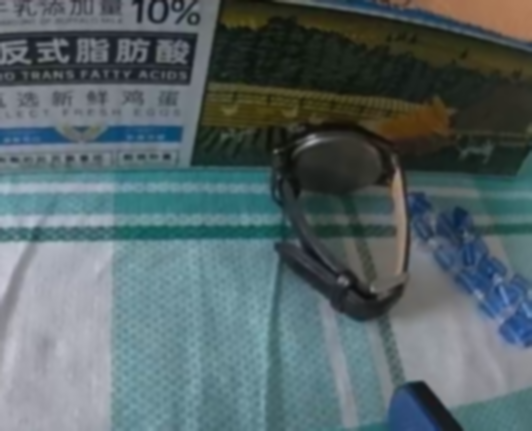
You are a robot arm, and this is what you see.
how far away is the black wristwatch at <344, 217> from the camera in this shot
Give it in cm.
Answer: Around 20.7 cm.
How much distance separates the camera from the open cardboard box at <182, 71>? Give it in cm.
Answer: Around 16.3 cm.
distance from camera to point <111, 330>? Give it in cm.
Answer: Around 14.9 cm.
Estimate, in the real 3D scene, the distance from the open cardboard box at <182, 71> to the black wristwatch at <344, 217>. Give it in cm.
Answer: Around 8.9 cm.
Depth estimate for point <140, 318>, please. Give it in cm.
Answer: Around 15.4 cm.
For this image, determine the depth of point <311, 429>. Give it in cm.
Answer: Around 14.5 cm.
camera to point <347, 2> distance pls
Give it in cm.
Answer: Around 15.3 cm.
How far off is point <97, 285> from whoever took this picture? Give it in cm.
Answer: Around 15.8 cm.
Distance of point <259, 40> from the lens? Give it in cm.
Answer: Around 15.9 cm.
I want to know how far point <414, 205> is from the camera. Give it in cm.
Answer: Around 21.2 cm.
